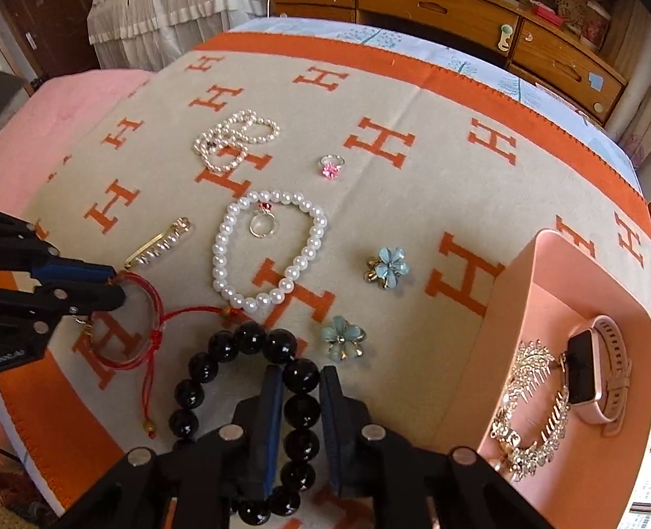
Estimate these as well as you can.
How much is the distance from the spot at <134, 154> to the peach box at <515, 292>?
Around 30.6 cm

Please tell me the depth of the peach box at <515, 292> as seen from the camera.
Around 11.9 cm

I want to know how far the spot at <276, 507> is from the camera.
Around 9.7 cm

